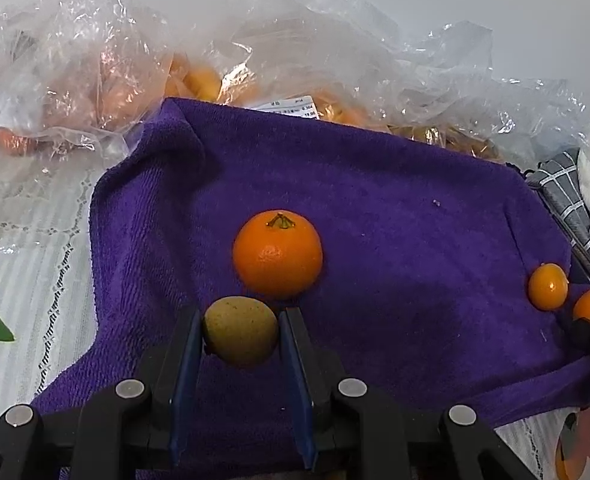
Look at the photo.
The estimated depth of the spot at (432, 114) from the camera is 310 millimeters.
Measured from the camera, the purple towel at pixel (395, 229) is 247 millimeters away.
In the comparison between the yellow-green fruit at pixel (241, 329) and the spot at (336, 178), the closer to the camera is the yellow-green fruit at pixel (241, 329).
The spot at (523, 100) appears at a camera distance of 290 millimeters.
